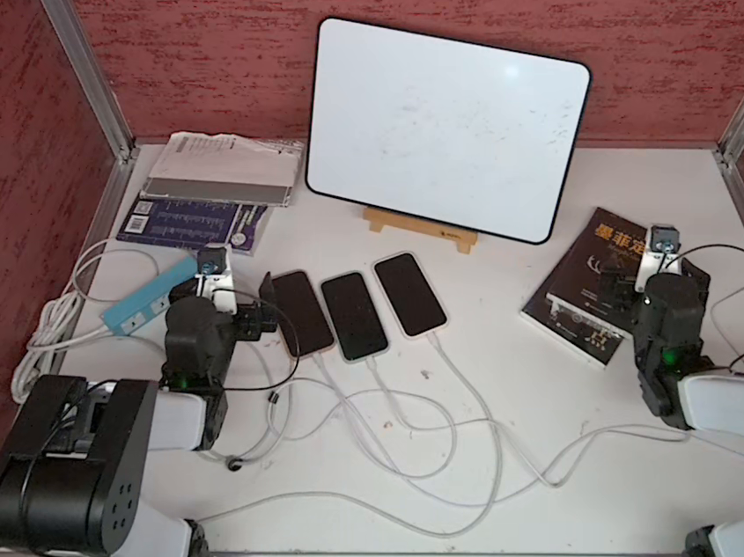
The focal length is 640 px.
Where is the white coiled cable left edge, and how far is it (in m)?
(48, 336), 0.980 m
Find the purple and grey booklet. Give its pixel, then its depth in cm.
(207, 190), 111.3 cm
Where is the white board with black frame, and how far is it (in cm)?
(471, 137), 98.3 cm
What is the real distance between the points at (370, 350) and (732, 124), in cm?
82.7
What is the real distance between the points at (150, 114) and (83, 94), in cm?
12.5
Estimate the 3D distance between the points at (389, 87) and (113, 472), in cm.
65.5
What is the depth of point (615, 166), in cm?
123.0
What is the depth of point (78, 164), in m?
1.12
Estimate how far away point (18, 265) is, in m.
0.94
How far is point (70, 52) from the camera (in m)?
1.08
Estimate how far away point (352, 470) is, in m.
0.85
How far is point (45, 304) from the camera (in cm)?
100.9
